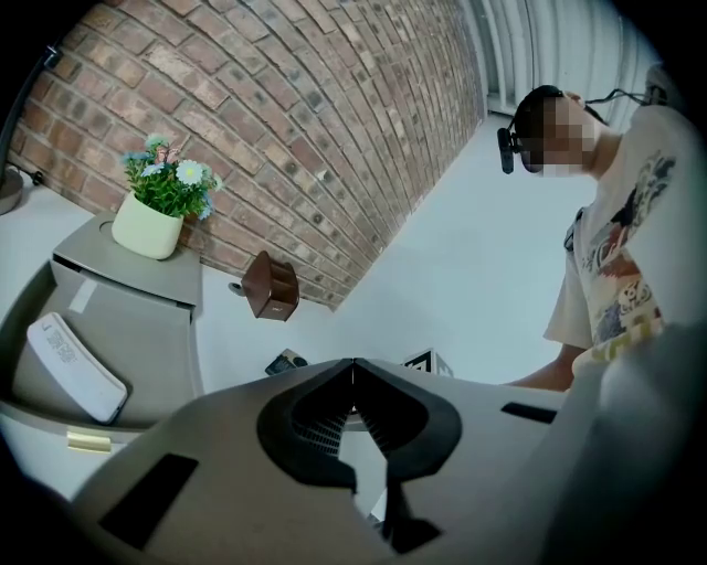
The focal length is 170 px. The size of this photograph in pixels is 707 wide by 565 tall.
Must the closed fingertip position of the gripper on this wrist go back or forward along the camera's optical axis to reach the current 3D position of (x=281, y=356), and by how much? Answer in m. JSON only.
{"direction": "forward", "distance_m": 0.173}

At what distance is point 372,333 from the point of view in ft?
2.580

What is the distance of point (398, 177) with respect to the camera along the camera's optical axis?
2.114ft

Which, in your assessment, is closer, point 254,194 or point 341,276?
point 254,194

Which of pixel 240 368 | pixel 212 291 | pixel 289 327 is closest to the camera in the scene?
pixel 240 368

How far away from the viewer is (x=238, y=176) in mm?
313

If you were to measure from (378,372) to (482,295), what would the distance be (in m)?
0.756

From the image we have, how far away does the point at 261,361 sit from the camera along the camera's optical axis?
0.272m

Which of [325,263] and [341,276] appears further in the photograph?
[341,276]

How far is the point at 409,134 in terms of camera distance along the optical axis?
1.756 ft

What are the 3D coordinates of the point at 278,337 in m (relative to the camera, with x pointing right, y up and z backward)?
(-0.176, -0.139, -0.374)

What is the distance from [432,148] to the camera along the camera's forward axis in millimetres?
661

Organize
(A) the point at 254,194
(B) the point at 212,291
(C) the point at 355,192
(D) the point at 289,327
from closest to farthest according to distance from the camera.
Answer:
(B) the point at 212,291
(A) the point at 254,194
(D) the point at 289,327
(C) the point at 355,192

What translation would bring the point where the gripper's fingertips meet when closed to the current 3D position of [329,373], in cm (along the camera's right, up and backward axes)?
(-2.1, 0.0, 2.3)

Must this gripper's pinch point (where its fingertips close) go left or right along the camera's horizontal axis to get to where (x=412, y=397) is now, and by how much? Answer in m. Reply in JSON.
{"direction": "right", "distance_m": 0.018}

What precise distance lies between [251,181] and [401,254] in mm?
715

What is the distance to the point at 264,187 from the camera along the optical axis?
37.0 centimetres

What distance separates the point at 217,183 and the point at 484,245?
97.2cm

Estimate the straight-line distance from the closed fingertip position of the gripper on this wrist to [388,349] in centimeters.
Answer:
69.6

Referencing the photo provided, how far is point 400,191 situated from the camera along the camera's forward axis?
704mm

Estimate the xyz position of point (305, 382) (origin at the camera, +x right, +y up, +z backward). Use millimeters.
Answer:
(-23, -52, -75)

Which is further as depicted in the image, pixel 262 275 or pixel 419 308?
pixel 419 308

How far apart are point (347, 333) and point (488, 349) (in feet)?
1.972

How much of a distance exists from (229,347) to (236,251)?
28.3cm

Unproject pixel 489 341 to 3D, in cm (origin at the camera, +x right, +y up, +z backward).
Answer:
(55.9, -25.1, -54.2)

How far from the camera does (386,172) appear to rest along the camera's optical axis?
59.0 cm

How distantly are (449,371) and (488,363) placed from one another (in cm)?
54.2
